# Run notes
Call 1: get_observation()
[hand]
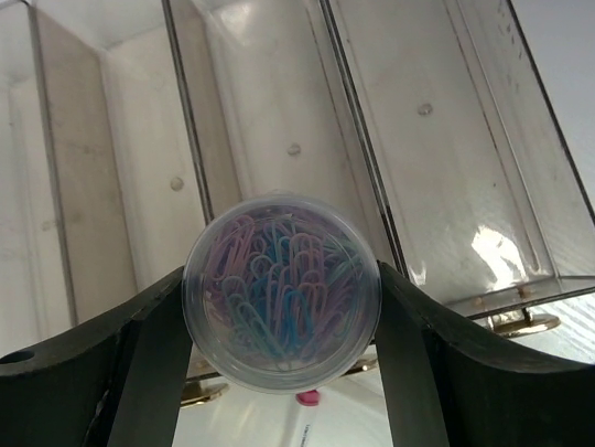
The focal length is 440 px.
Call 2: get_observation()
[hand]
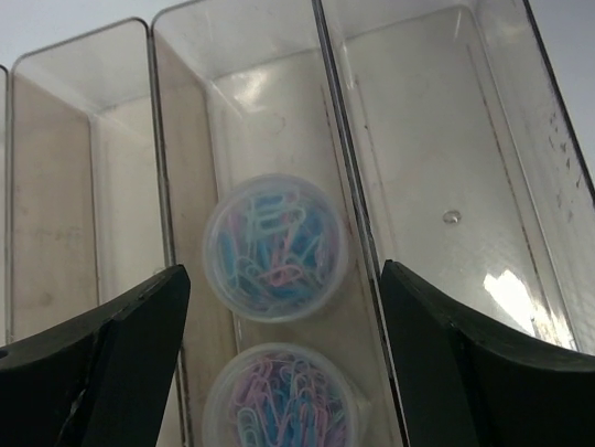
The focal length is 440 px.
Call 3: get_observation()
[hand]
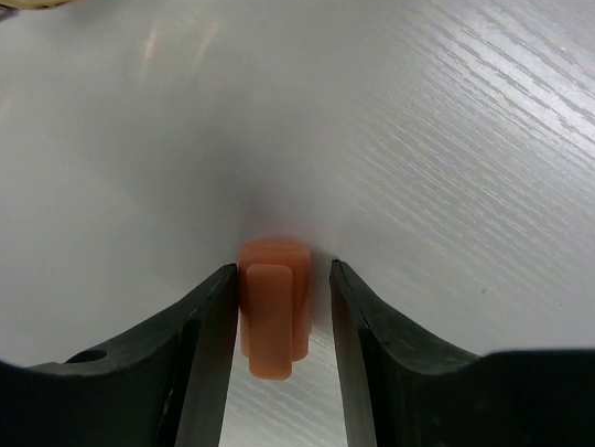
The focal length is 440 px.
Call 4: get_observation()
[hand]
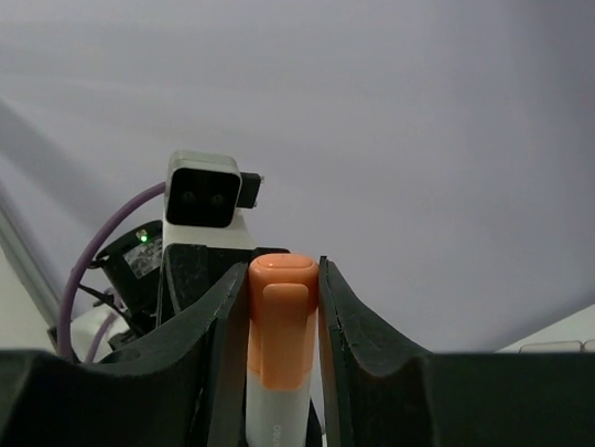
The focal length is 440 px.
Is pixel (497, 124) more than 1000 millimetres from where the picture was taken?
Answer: no
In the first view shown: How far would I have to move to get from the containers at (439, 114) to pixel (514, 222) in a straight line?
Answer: 70 millimetres
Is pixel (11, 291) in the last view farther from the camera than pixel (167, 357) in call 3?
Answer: yes
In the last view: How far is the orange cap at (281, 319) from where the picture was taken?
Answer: 135 millimetres
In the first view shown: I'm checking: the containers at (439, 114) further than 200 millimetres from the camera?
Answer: yes
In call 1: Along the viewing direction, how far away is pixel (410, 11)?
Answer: 251 millimetres
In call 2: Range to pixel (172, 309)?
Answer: 132 millimetres
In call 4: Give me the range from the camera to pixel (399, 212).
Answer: 712 millimetres
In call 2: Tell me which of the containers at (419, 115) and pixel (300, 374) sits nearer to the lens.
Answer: pixel (300, 374)
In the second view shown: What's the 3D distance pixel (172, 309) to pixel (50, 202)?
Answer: 131 millimetres
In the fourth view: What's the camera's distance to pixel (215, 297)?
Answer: 111 millimetres
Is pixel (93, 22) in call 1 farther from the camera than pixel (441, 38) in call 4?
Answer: no
